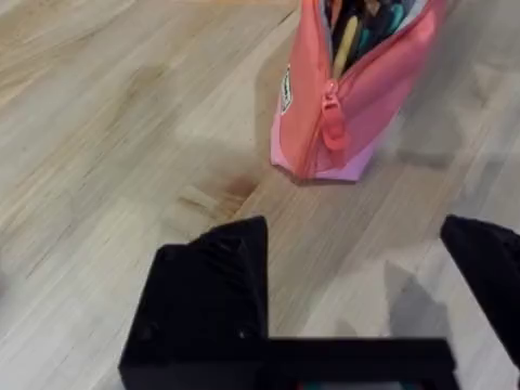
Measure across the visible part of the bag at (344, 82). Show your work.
Actual size ≈ 9.5 cm
Edges: (287, 68), (405, 97)
Size in pixels = √((405 − 287)² + (97 − 68)²) = 122 px
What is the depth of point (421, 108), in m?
0.365
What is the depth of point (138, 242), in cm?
30.1
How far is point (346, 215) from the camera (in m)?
0.317
